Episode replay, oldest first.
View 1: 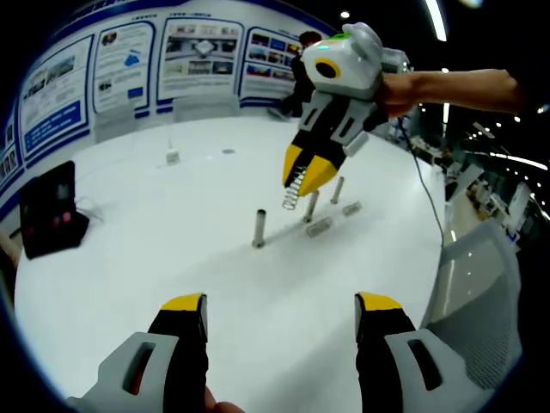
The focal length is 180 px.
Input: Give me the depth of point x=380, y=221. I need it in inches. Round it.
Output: 13 inches
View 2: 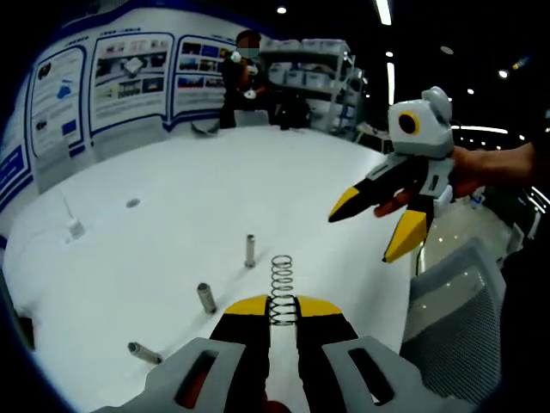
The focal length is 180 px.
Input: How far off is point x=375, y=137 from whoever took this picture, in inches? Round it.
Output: 178 inches
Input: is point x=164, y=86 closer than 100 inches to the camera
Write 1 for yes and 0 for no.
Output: 1
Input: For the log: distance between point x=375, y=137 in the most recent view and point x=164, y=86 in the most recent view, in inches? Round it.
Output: 206 inches
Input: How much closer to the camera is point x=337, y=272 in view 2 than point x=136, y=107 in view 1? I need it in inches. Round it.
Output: 38 inches
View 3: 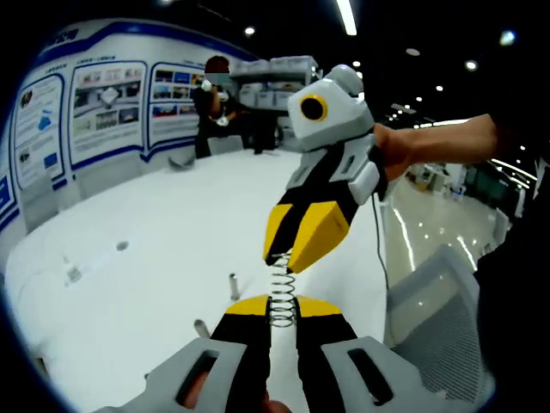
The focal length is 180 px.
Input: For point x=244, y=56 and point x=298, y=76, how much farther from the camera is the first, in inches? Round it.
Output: 14 inches
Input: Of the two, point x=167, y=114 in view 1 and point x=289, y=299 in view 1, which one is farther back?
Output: point x=167, y=114 in view 1
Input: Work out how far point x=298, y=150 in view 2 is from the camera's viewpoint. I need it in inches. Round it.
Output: 34 inches
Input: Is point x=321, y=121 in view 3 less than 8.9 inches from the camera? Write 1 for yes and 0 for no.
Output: 1
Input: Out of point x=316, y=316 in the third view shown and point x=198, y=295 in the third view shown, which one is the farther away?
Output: point x=198, y=295 in the third view shown
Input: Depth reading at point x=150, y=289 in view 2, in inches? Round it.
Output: 8 inches
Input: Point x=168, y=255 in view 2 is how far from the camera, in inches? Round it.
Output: 10 inches
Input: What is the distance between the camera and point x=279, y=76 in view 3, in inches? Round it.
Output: 81 inches
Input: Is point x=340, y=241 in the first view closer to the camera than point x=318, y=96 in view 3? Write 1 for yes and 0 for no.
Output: 0
